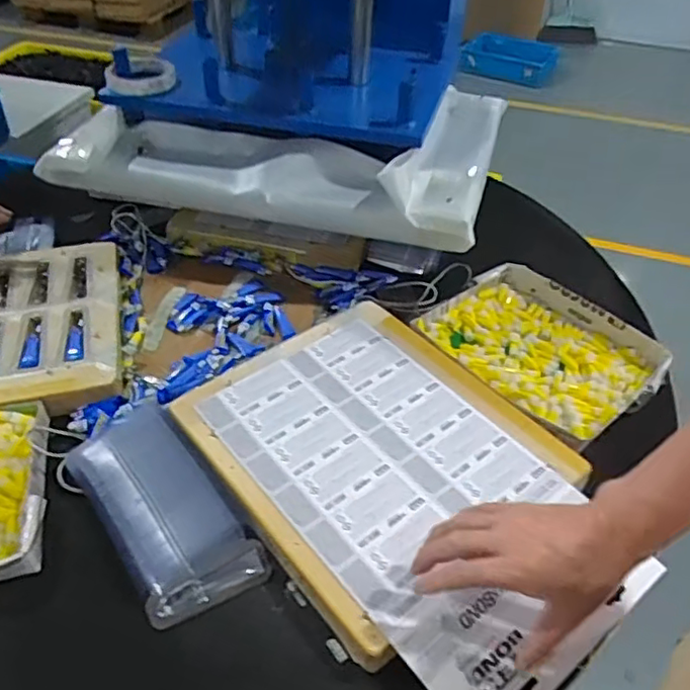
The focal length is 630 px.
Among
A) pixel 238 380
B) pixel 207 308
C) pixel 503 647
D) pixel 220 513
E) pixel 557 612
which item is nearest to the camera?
pixel 557 612

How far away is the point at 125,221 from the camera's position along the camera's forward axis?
0.985 metres

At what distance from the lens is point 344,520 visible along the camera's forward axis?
1.905 ft

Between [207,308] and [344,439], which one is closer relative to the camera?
[344,439]

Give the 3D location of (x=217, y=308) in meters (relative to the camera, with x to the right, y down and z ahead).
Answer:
(-0.162, -0.047, 0.803)

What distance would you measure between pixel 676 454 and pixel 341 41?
77.3 cm

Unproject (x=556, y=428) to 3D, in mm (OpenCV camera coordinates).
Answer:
(222, 87, 662)

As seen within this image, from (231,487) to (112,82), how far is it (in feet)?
1.865

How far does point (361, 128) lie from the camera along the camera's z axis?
2.601 ft

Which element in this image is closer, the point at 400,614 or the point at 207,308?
the point at 400,614

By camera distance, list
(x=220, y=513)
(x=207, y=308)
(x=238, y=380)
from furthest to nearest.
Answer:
(x=207, y=308) → (x=238, y=380) → (x=220, y=513)

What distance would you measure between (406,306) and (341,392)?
0.205 meters

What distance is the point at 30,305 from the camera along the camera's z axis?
2.591 ft

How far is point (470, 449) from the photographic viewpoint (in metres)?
0.638

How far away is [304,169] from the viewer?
2.664 ft

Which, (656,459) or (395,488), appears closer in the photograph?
(656,459)

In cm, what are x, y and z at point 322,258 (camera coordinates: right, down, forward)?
(-3.2, -12.2, 89.2)

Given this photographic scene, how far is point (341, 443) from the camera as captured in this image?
0.646m

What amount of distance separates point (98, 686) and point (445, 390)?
42.6 centimetres

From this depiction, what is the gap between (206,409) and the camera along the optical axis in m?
0.671

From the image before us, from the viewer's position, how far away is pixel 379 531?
57.3 centimetres

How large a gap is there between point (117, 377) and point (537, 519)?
1.556 feet

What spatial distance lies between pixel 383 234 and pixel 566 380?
0.284 meters
